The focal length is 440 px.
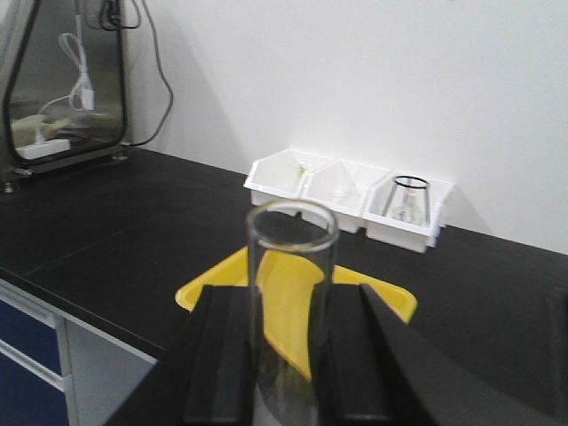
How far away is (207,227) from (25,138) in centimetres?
60.7

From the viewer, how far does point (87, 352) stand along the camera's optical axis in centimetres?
78.8

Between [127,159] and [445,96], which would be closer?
[445,96]

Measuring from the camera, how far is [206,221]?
40.25 inches

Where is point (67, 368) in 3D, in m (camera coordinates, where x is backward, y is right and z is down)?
(-0.827, -0.404, 0.317)

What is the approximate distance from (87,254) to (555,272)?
94.3 cm

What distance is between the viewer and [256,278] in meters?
0.10

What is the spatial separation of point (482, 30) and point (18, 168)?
1.14m

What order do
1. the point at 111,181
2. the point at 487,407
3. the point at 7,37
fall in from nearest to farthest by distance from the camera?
the point at 487,407
the point at 7,37
the point at 111,181

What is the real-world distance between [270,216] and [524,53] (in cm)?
103.4

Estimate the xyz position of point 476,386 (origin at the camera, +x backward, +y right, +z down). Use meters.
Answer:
(-0.074, 0.032, 0.031)

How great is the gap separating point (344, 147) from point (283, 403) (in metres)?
1.12

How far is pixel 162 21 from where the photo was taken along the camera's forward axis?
1365mm

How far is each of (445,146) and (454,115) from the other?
7.7cm

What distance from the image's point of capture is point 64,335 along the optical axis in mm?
787

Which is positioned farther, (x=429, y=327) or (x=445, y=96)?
(x=445, y=96)

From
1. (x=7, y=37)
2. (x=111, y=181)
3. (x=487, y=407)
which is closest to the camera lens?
(x=487, y=407)

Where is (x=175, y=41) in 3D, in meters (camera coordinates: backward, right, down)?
(-1.363, -0.334, -0.490)

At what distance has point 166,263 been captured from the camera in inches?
32.81

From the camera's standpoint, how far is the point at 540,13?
0.91 metres

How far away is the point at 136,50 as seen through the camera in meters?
1.43

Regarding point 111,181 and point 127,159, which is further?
point 127,159

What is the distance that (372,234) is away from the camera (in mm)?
1000
